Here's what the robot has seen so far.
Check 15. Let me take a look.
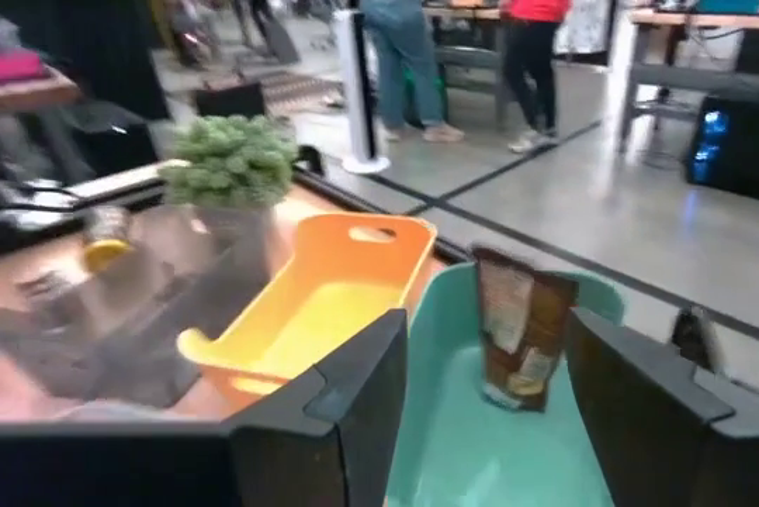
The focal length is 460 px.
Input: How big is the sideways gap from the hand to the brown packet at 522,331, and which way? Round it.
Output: Looks like 4cm to the right.
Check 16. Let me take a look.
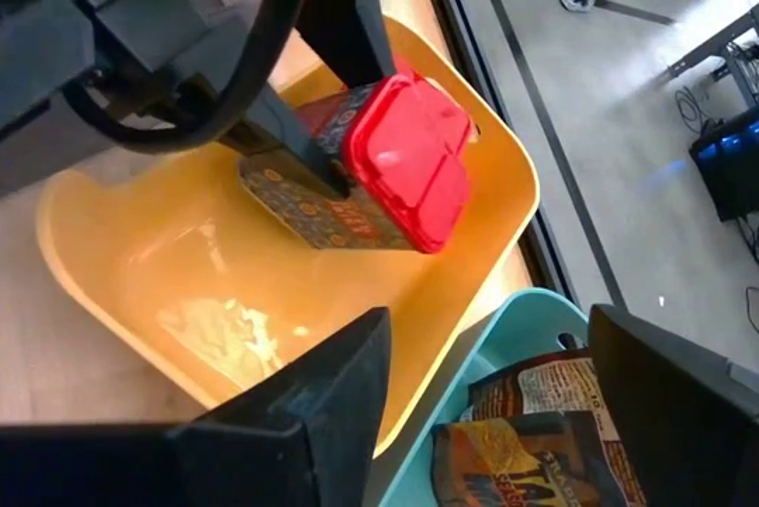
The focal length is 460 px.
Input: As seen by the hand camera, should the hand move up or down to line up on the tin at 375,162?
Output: Up from the camera's view.
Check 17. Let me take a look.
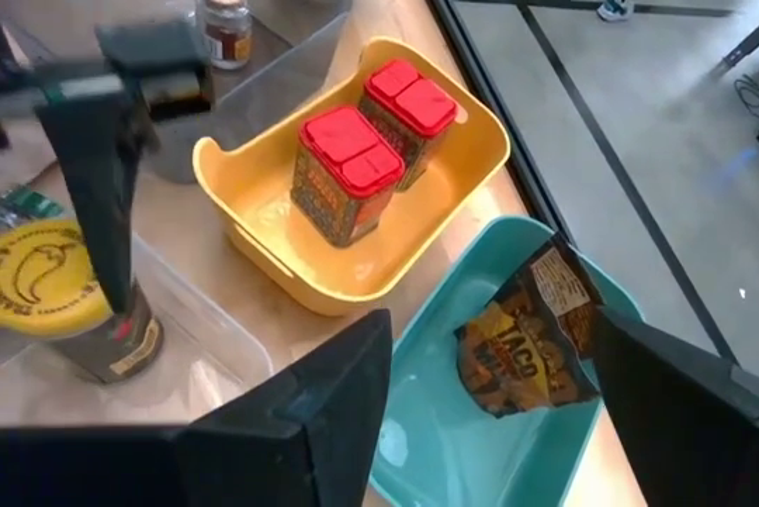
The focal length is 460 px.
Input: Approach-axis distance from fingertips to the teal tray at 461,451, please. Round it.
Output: Close to 15cm.
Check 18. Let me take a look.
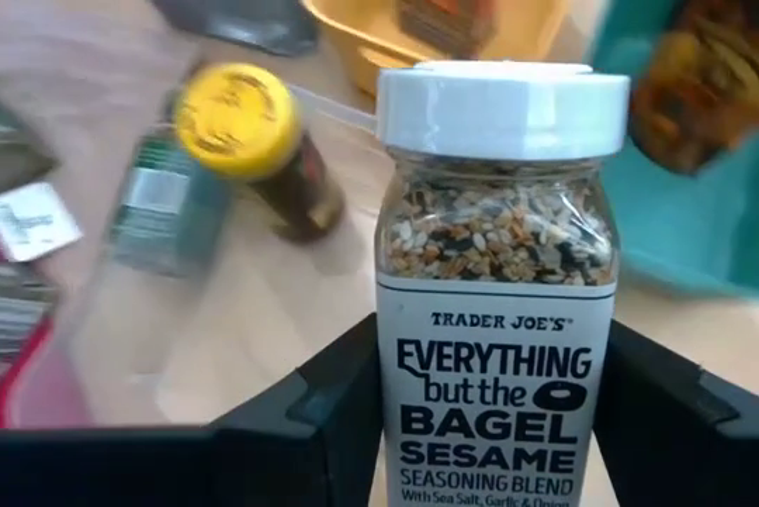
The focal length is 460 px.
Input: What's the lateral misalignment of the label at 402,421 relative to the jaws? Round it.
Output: My estimate is 2cm to the left.
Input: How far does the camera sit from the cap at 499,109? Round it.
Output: 6cm from the camera.
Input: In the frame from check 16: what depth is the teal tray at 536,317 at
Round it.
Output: The depth is 26cm.
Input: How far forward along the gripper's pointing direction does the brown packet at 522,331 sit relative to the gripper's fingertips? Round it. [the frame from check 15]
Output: Around 18cm to go.
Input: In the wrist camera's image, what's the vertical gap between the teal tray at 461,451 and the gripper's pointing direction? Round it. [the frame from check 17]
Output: Nudge it 19cm down.
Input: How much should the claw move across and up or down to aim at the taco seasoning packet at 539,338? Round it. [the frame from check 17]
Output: That's 4cm to the right and 8cm down.
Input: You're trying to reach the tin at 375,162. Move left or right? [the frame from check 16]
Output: Easy: left.
